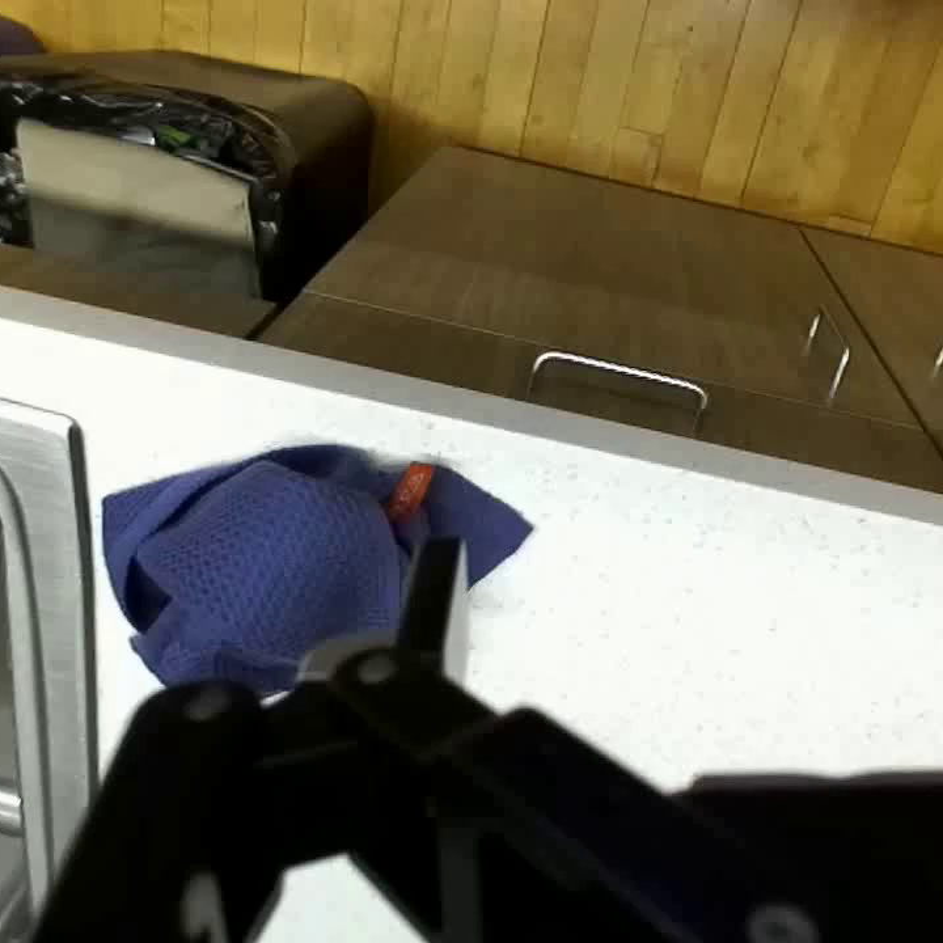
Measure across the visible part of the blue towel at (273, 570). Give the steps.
True size: about 18.6 cm
Opposite edges: (122, 612), (510, 506)
Apparent size = sqrt((510 - 122)^2 + (612 - 506)^2) = 402 px
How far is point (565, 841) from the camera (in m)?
0.082
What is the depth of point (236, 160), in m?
0.746
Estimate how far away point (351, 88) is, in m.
1.109
